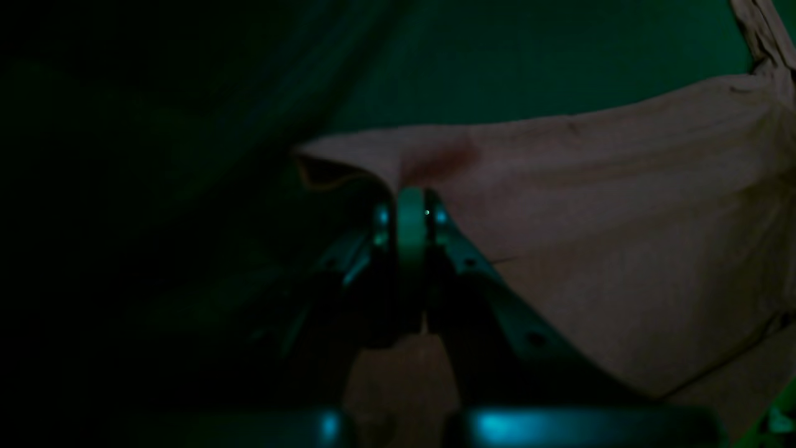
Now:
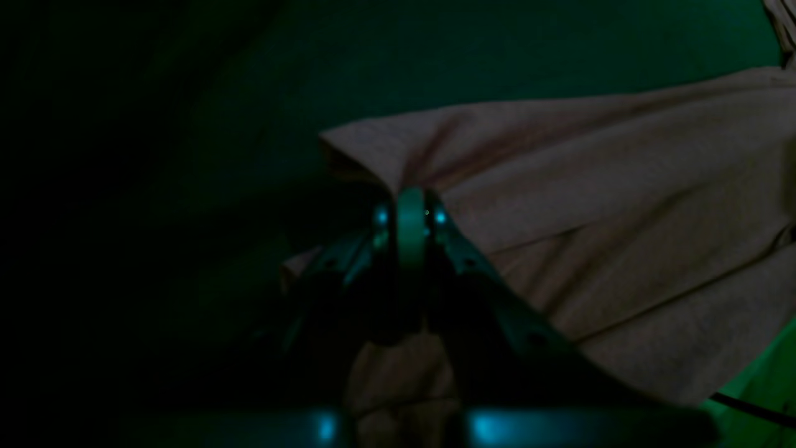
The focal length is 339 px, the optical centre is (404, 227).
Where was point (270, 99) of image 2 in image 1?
[316, 202]
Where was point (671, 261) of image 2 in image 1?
[674, 352]
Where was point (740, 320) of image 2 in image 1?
[734, 408]
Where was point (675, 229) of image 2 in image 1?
[678, 322]
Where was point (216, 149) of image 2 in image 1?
[261, 250]
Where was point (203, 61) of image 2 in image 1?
[256, 166]
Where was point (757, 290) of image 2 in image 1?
[749, 377]
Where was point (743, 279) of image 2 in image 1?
[737, 367]
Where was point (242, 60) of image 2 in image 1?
[292, 165]
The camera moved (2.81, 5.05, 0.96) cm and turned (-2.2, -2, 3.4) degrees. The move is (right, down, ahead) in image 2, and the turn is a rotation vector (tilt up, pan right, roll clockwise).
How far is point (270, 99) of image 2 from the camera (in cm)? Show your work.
Match in image 1: (316, 202)
Lens distortion: small
Without the rotation = (316, 202) rotated by (2.2, 2, -3.4) degrees = (327, 194)
Parallax in y = 194 - 99 = 95 px
Pixels from centre = 194 - 227 = -33 px
Depth = (focal length * move down - pixels from centre * move ahead) / parallax = (339 * 5.05 - (-33) * 0.96) / 95 = (1711.95 - (-31.68)) / 95 = 1743.63 / 95 = 18.4 cm
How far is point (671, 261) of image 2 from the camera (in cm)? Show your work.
Match in image 1: (674, 352)
Lens distortion: small
Without the rotation = (674, 352) rotated by (2.2, 2, -3.4) degrees = (697, 324)
Parallax in y = 324 - 261 = 63 px
Pixels from centre = 324 - 227 = 97 px
Depth = (focal length * move down - pixels from centre * move ahead) / parallax = (339 * 5.05 - 97 * 0.96) / 63 = (1711.95 - 93.12) / 63 = 1618.83 / 63 = 25.7 cm
